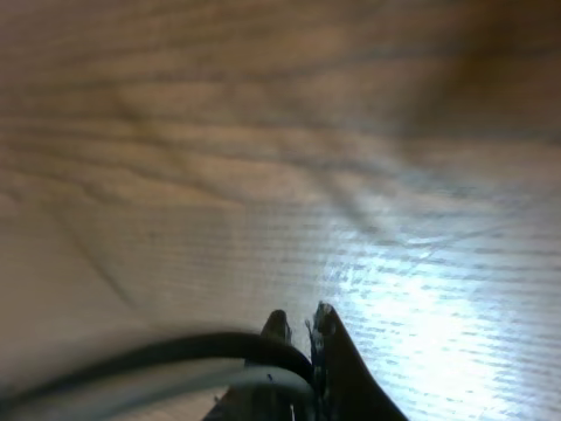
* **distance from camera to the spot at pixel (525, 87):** 10.7 cm.
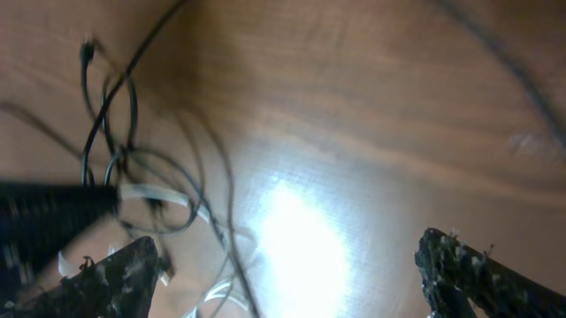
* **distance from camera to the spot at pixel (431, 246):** 8.5 cm.
